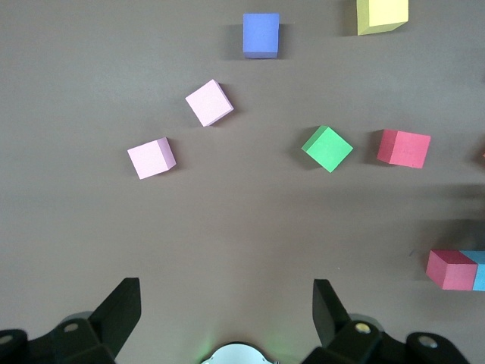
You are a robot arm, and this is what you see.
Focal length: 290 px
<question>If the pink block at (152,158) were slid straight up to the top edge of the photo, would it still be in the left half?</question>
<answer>Yes</answer>
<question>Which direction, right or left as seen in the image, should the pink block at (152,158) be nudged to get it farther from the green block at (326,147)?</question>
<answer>Left</answer>
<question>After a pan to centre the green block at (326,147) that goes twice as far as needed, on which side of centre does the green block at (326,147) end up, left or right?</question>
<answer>Left</answer>
